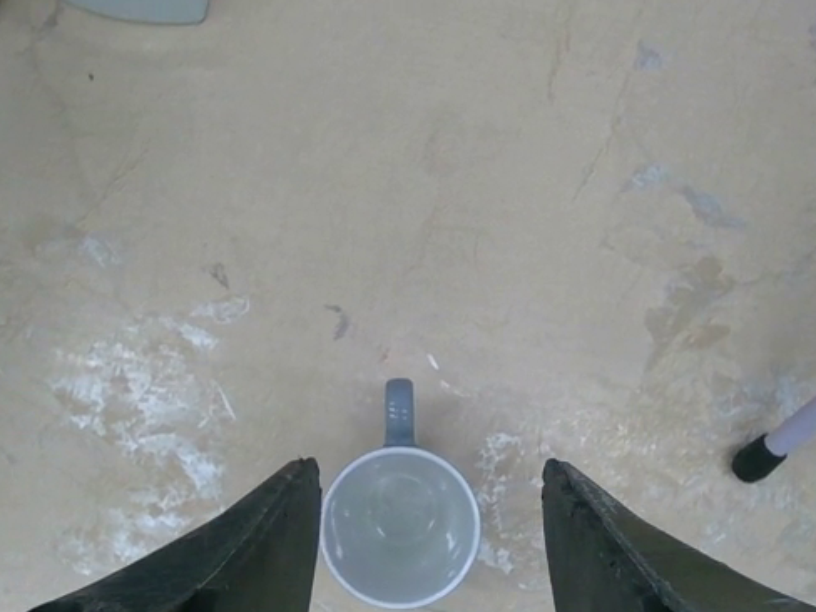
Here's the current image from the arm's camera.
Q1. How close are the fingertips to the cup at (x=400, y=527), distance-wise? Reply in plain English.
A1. The distance separating the cup at (x=400, y=527) from the fingertips is 17.1 cm.

